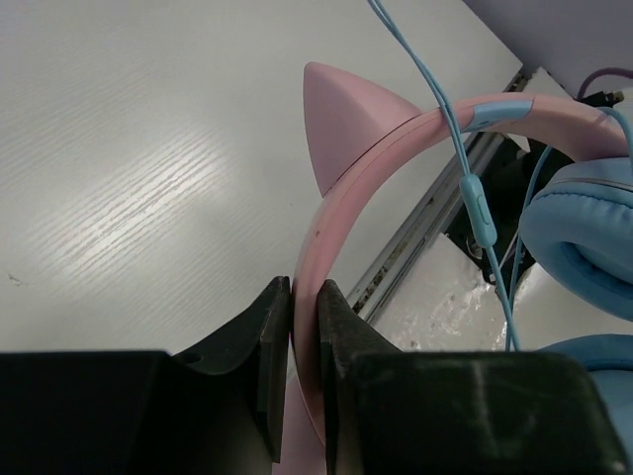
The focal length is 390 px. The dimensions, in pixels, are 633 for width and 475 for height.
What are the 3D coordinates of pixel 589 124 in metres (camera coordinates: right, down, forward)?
(0.100, -0.044, 0.141)

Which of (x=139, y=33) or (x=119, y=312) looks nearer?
(x=119, y=312)

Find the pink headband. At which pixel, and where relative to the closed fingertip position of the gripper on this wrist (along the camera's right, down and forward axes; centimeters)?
(396, 129), offset (3.2, -5.5, -1.6)

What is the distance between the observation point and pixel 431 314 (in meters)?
0.375

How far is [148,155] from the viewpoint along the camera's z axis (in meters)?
0.318

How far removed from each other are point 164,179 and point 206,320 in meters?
0.120

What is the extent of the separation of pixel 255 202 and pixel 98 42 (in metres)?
0.194

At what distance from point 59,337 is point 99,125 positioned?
0.551ft

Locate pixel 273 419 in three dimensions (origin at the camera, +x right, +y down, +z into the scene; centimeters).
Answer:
(-1.1, 4.3, 9.3)

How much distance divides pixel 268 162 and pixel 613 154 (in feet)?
0.883

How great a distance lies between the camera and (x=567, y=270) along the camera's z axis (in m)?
0.163

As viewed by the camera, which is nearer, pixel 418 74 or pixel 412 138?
pixel 412 138

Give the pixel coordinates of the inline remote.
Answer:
[478,203]

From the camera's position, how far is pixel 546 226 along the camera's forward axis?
156 mm

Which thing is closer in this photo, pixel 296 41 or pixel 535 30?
pixel 296 41

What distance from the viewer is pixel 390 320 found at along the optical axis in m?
0.355

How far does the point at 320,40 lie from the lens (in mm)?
440

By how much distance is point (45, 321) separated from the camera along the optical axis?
25.5cm

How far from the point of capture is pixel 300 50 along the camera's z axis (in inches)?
16.61
